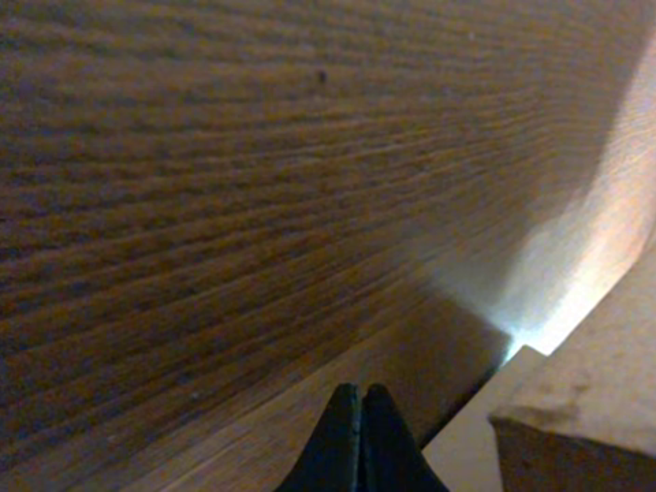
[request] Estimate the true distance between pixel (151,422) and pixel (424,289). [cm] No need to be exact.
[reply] 8 cm.
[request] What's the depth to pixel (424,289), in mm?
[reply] 132 mm.
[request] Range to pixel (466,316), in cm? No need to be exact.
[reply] 17 cm.
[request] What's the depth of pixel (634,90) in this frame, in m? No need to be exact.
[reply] 0.24 m.
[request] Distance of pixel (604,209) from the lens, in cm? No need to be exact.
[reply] 31 cm.
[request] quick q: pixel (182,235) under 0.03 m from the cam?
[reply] No.
